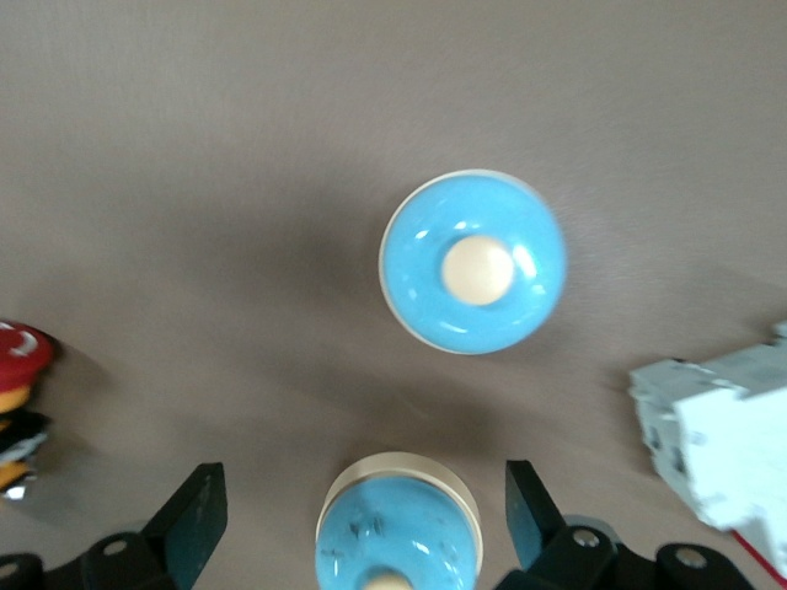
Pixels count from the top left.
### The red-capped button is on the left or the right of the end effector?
left

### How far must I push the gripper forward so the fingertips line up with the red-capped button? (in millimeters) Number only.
22

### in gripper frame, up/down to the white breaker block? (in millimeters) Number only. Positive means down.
-27

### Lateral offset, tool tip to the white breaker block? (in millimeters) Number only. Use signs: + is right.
106

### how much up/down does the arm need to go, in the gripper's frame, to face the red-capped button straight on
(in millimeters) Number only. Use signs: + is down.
-37

